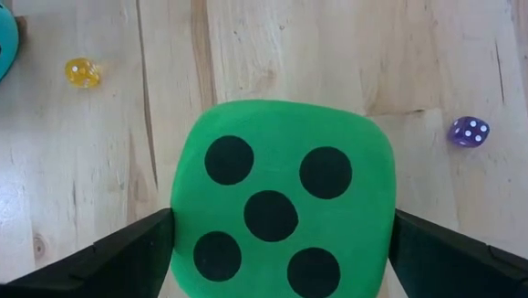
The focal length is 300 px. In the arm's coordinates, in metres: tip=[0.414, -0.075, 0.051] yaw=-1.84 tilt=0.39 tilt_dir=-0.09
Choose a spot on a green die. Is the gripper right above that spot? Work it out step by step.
Green die: at (284, 191)
Spot straight below the gripper: (280, 218)
Gap right in the image ~ 0.001 m
Gap up in the image ~ 0.011 m
Image right, in the arm's axes = (cos(yaw), sin(yaw)) = (cos(-1.84), sin(-1.84)) = (-0.266, -0.964)
Image up, in the arm's axes = (-sin(yaw), cos(yaw)) = (0.964, -0.266)
Move = gap right * image right + gap up * image up = 0.001 * (-0.266, -0.964) + 0.011 * (0.964, -0.266) = (0.010, -0.004) m
Goal = tip + move = (0.414, -0.075) + (0.010, -0.004) = (0.424, -0.079) m
Length of the move = sqrt(0.010**2 + (-0.004)**2) = 0.011 m
Lined up (within 0.02 m)? 0.011 < 0.02, so yes
